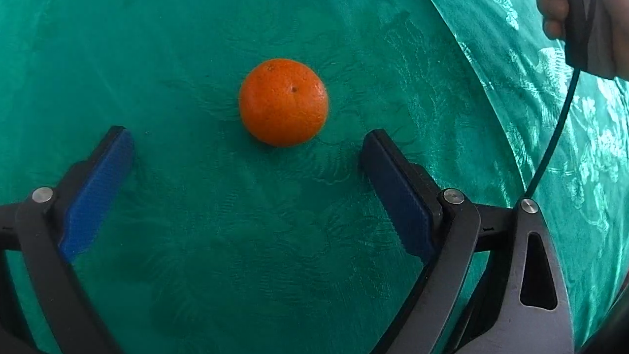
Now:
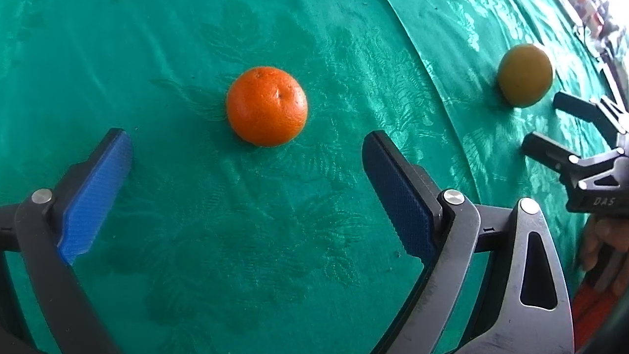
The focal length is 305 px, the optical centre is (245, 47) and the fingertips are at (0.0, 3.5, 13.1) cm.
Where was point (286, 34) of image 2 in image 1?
[306, 23]
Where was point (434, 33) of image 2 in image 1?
[469, 12]
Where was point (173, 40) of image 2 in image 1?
[186, 39]
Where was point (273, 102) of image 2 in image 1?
[286, 97]
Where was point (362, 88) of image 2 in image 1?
[393, 77]
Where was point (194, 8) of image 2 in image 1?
[207, 4]
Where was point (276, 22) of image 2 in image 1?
[295, 12]
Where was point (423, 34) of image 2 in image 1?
[458, 14]
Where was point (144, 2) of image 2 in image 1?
[156, 3]
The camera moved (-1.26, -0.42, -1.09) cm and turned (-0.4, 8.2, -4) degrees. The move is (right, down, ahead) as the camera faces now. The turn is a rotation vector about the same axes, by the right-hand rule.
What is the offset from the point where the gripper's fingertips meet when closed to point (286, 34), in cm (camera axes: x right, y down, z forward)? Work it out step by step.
Match in image 1: (306, 23)
Lens distortion: small
Without the rotation = (306, 23) rotated by (0.4, -8.2, 4) degrees = (263, 24)
Shift in x = 263 - 286 = -23 px
Pixels from centre = 263 - 245 = 18 px
Depth = (focal length × move right - pixels from centre × move ahead) / shift = (305 × (-1.26) - 18 × (-1.09)) / (-23) = (-384.3 - (-19.62)) / (-23) = -364.68 / (-23) = 15.9 cm
Right of the camera = (x - centre x) × depth / focal length = (286 - 245) × 15.9 / 305 = 2.1 cm
Down from the camera = (y - centre y) × depth / focal length = (34 - 47) × 15.9 / 305 = -0.7 cm
From the fingertips = (right, down, depth) - fingertips = (2.1, -0.7, 15.9) - (0.0, 3.5, 13.1) = (2.1, -4.2, 2.8) cm
Between the fingers? no
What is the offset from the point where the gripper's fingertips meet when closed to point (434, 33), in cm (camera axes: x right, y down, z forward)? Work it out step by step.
Match in image 1: (469, 12)
Lens distortion: too large to triangulate
Depth by eye ≈ 19.1 cm
Right of the camera ≈ 13.7 cm
Down from the camera ≈ -1.0 cm
From the fingertips = (right, down, depth) - fingertips = (13.7, -1.0, 19.1) - (0.0, 3.5, 13.1) = (13.7, -4.5, 6.0) cm
Between the fingers? no
